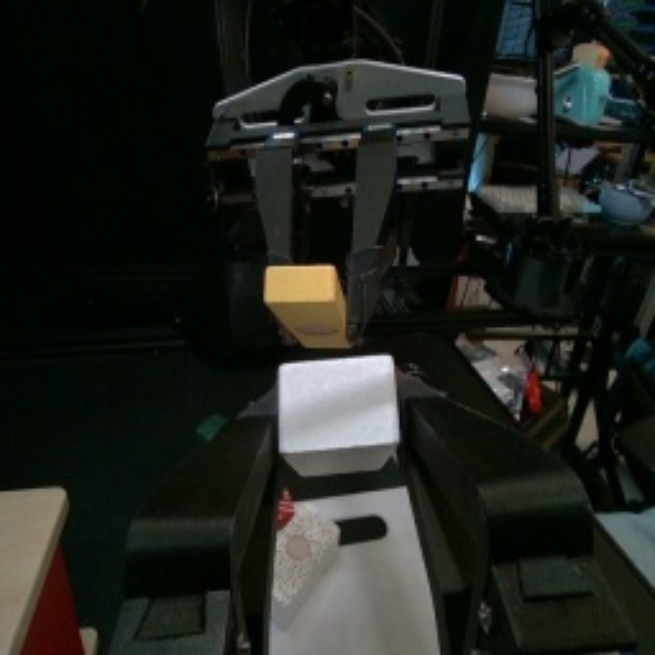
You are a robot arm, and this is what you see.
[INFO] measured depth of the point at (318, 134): 213 millimetres
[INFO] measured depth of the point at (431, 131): 205 millimetres
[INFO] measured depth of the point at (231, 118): 224 millimetres
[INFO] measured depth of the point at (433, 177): 217 millimetres
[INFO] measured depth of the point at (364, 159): 205 millimetres
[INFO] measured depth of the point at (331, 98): 212 millimetres
